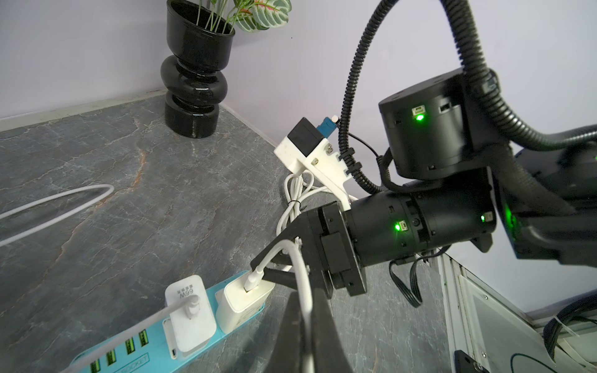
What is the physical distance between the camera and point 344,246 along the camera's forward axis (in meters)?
0.15

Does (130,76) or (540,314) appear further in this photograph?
(540,314)

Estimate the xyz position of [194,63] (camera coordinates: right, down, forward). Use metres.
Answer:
(-0.160, -0.170, 0.315)

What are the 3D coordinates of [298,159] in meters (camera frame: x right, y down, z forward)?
(-0.002, -0.021, 0.193)

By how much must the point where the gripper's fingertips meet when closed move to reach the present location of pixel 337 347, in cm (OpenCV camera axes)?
(1.1, -0.4, -3.2)

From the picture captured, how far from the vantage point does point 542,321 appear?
1.644 ft

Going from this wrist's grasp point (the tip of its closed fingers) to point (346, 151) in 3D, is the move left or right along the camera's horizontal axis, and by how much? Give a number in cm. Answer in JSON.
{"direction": "right", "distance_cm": 3.4}

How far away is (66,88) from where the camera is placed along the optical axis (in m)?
0.33

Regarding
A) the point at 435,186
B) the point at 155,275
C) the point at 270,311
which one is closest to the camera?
the point at 435,186

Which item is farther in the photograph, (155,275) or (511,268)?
(511,268)

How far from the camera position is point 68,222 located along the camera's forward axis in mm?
239

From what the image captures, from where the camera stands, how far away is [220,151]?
0.41 meters

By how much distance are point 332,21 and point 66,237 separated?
506 mm

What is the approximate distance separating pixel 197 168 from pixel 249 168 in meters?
0.09

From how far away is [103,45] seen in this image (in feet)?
1.13

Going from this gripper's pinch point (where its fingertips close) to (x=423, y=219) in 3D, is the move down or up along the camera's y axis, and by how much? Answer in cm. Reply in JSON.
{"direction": "up", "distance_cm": 2.9}

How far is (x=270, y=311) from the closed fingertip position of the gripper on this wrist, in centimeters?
21.1

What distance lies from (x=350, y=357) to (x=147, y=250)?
293 mm

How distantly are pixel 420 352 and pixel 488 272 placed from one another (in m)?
0.33

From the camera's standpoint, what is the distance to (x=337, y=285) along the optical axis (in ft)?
0.51

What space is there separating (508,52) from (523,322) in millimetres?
570

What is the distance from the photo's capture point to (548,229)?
10.1 centimetres

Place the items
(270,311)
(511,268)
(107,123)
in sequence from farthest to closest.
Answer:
(511,268), (107,123), (270,311)

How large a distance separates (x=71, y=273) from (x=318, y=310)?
0.920 ft

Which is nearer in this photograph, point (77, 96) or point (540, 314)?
point (77, 96)

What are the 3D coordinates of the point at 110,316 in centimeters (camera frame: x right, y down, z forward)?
(-18.9, 12.4, 20.7)

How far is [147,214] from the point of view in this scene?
11.08 inches
